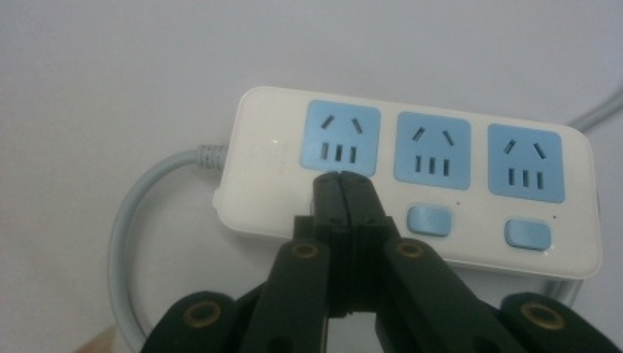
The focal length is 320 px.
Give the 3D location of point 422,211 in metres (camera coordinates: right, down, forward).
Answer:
(0.047, 0.015, 0.135)

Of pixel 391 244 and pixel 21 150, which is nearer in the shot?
pixel 391 244

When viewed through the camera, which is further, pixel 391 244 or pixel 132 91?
pixel 132 91

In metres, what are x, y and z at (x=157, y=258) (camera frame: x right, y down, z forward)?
(-0.077, 0.041, 0.160)

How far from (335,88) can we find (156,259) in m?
0.133

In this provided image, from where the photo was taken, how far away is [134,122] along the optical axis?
0.588ft

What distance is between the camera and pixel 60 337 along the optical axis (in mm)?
150

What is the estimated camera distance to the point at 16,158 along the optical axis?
17.3 cm

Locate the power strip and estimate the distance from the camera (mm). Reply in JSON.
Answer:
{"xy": [410, 177], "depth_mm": 141}

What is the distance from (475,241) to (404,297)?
0.089 meters

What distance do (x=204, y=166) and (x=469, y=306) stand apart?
0.426 feet

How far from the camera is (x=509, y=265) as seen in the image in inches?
5.20

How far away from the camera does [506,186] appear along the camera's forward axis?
0.140 m

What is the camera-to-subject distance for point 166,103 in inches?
7.18

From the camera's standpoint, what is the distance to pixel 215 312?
0.191 ft

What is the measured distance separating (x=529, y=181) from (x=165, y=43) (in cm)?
20.9

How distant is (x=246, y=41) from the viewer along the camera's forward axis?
0.633ft

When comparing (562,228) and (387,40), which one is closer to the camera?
(562,228)
